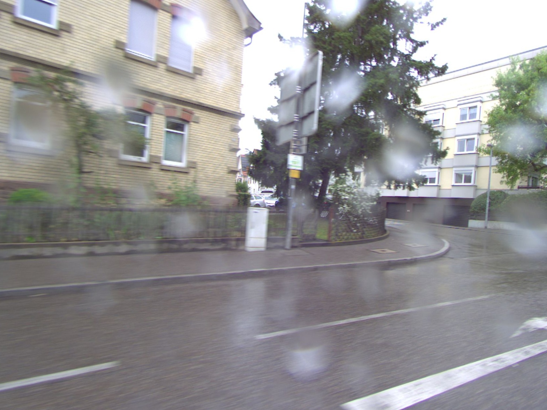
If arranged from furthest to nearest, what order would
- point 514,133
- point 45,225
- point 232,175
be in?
point 514,133 → point 232,175 → point 45,225

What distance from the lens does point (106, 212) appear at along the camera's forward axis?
8199mm

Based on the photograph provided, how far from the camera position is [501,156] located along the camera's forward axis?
24.0 metres

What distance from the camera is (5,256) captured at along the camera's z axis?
6847 mm

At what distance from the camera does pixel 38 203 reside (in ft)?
23.8

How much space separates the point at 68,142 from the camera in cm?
936

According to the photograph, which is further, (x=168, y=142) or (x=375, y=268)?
(x=168, y=142)

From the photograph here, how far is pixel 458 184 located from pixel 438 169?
2.73 m

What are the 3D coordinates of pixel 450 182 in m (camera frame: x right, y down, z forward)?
(16.23, -1.99, 30.78)

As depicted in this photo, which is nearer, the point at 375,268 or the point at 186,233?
the point at 375,268

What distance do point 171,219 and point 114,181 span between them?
305 cm

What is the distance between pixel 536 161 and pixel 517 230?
8.88 meters

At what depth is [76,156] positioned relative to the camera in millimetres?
8880

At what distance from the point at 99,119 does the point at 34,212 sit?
3.64 meters

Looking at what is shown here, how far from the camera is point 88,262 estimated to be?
7.28 m

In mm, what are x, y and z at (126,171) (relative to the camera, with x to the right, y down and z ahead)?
(-4355, -954, 10391)

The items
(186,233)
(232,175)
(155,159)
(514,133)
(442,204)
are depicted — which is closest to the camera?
(186,233)

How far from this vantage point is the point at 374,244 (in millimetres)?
10489

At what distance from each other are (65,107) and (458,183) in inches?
1205

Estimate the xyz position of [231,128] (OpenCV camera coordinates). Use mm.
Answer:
(-1511, -2651, 12443)

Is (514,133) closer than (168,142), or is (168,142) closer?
(168,142)

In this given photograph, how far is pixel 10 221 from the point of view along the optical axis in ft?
23.2

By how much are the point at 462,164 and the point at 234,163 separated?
83.0 feet
